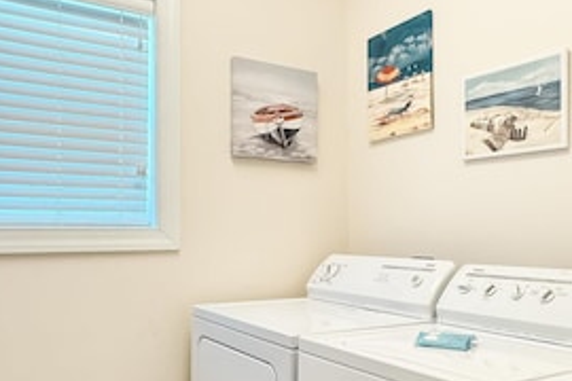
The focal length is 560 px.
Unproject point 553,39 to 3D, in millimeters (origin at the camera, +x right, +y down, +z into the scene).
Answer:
(875, -477, 1850)

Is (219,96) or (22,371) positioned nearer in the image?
(22,371)

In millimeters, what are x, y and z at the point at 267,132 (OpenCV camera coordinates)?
(-69, -234, 2502)

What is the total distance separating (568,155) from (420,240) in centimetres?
70

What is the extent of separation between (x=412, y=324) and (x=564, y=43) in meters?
1.02

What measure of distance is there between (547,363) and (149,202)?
1.59m

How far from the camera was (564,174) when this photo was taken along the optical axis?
5.77 feet

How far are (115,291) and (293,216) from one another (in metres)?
0.85

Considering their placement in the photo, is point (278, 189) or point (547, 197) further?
point (278, 189)

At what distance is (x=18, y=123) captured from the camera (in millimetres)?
2047

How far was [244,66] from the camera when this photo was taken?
8.15ft

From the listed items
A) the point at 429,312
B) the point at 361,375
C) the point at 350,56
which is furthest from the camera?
the point at 350,56

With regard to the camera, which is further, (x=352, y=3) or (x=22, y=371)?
(x=352, y=3)

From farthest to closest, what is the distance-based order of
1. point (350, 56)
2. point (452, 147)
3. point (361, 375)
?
1. point (350, 56)
2. point (452, 147)
3. point (361, 375)

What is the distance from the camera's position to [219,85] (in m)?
2.43

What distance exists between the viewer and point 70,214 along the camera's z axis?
6.90 ft

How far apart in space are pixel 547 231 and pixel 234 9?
1.57 meters

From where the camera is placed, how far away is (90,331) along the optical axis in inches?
80.5

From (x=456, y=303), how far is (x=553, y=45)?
90 cm

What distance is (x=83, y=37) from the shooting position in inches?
86.9

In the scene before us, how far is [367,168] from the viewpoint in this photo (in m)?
2.61

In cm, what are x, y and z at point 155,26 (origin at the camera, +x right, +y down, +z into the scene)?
(-50, -62, 234)

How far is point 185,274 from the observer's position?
2.25 metres
